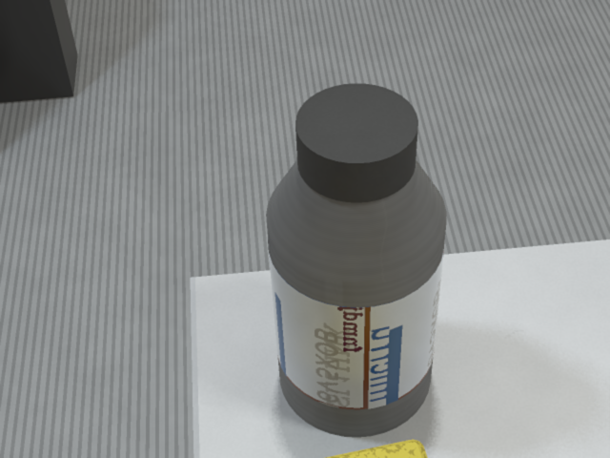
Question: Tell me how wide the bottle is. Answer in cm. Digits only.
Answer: 4.6

